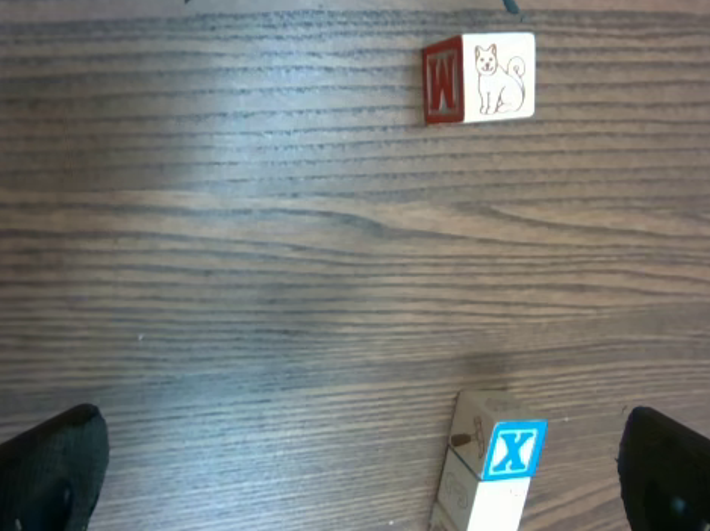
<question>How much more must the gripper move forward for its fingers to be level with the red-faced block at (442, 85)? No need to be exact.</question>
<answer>The red-faced block at (442, 85): 12cm.</answer>
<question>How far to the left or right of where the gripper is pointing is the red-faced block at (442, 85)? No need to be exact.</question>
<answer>Roughly 3cm right.</answer>
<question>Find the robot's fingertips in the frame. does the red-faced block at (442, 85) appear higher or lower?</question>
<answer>The red-faced block at (442, 85) is higher in the frame.</answer>
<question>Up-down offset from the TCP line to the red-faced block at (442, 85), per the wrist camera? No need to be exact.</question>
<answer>Looks like 5cm up.</answer>
